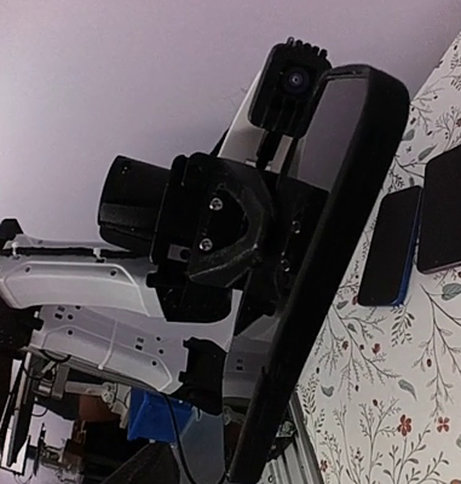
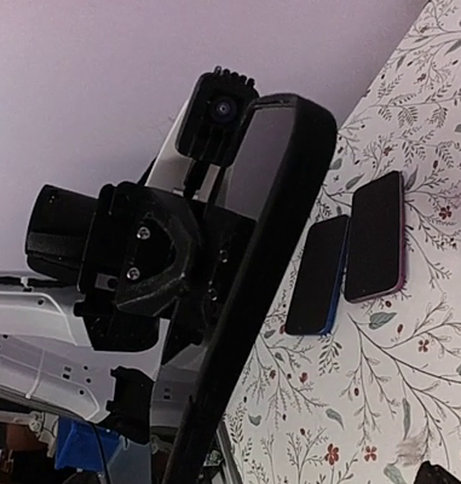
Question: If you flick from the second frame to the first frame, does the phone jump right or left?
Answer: Right.

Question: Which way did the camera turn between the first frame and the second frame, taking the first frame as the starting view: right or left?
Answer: Right.

